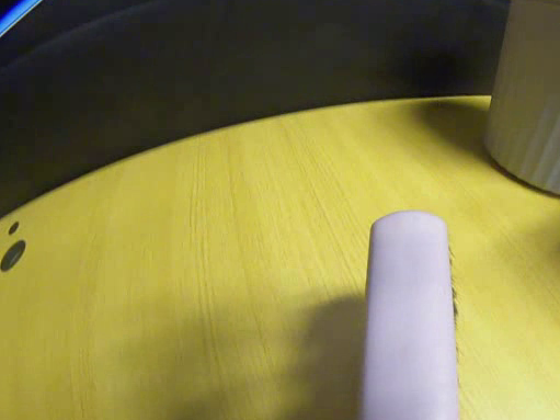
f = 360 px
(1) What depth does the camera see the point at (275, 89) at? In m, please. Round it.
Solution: around 0.43 m
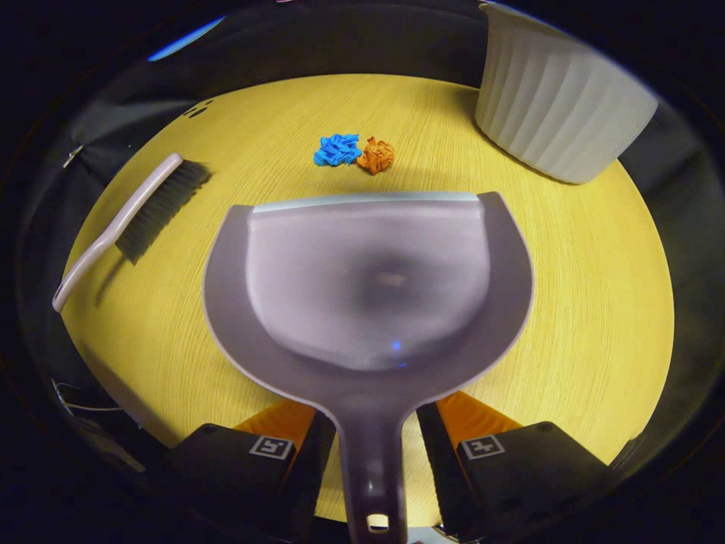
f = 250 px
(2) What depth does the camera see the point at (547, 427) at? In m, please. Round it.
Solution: around 0.06 m
